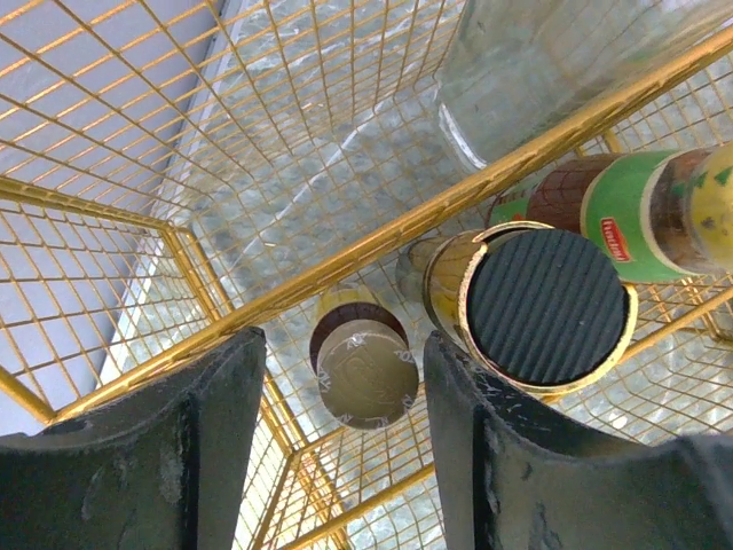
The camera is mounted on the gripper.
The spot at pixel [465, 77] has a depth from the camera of 20cm.
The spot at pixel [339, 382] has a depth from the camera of 16cm.
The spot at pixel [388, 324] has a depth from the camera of 18cm.
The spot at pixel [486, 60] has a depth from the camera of 17cm.
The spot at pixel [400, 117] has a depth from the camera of 32cm.
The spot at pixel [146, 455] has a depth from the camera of 7cm.
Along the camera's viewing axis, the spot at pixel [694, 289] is 31cm out.
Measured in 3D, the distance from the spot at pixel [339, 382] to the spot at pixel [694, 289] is 27cm.
